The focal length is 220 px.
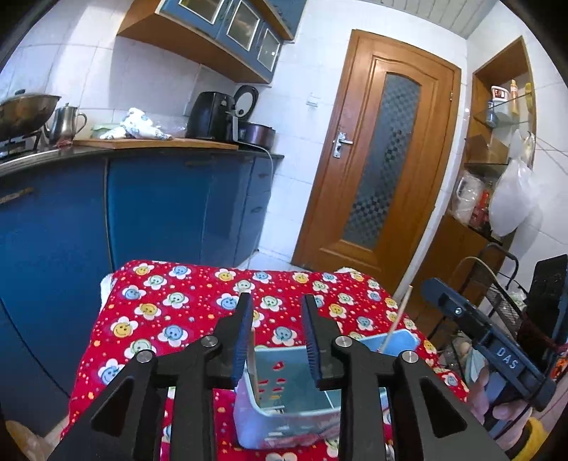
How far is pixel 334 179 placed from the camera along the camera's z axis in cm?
140.5

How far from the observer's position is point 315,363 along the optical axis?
7.3cm

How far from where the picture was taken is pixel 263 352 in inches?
6.32

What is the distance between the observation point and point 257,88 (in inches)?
52.93

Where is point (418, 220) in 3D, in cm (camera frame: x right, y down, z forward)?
(96.5, -15.8, 130.3)

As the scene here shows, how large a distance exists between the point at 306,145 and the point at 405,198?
2.551ft

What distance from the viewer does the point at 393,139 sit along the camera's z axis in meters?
1.189

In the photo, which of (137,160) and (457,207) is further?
(457,207)

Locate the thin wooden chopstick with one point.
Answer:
(254,369)

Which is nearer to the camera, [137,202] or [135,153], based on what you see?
[135,153]

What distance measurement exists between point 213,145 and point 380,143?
1.078 meters

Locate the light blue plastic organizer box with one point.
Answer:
(284, 396)

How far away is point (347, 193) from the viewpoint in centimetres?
141.1

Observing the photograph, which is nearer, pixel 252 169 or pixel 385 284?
pixel 252 169

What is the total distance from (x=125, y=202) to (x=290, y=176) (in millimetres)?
1199

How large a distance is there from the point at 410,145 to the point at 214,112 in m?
1.221

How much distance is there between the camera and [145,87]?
73.2 cm

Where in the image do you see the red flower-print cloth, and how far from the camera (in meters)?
(170, 305), 0.298 meters

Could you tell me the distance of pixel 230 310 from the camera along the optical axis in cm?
32.8

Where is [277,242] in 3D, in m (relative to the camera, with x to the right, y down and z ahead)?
(-0.017, -0.005, 1.723)
